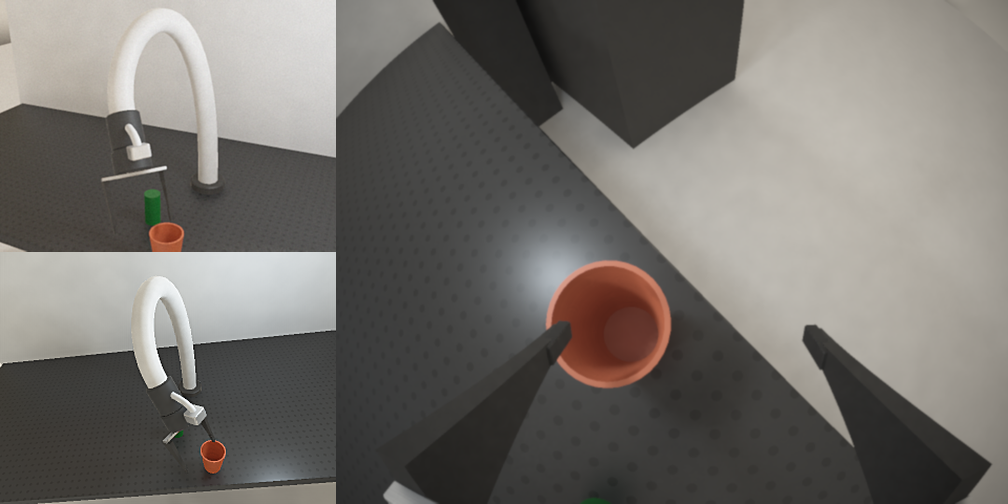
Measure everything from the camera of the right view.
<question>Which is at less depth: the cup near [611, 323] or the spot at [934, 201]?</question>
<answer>cup near [611, 323]</answer>
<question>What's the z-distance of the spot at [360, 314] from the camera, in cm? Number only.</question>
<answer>24.3</answer>
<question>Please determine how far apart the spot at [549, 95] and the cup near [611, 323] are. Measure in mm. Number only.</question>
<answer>1221</answer>
